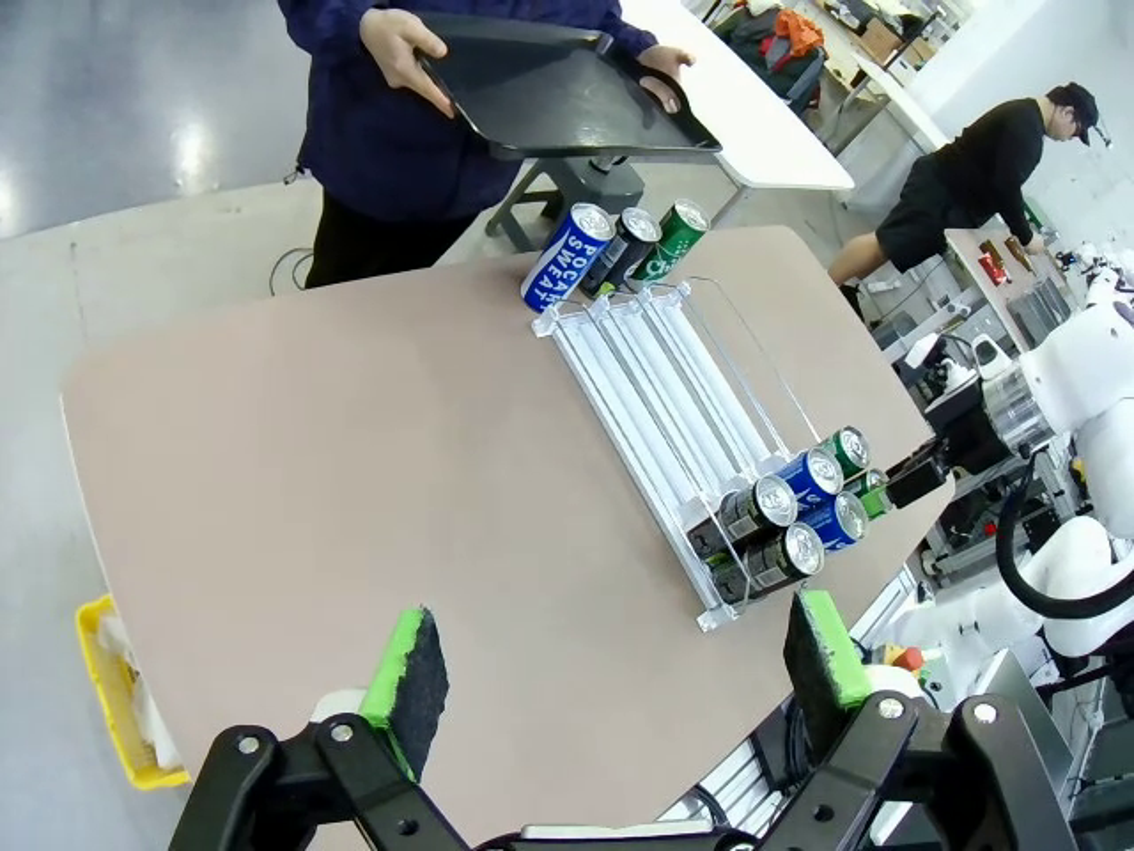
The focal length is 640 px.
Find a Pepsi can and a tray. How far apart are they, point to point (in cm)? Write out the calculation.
Pepsi can: pixel (812, 474), depth ≈ 59.8 cm
Tray: pixel (541, 89), depth ≈ 67.9 cm
Offset in the image plane ≈ 51.8 cm
Depth offset = 67.9 − 59.8 = 8.1 cm
Total distance = √(offset in the image plane² + depth offset²) = √(51.8² + 8.1²) = 52.4 cm
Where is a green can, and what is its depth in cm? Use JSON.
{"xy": [686, 222], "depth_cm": 71.9}
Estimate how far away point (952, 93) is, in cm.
272.5
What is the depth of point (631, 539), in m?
0.639
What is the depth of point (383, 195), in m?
0.819
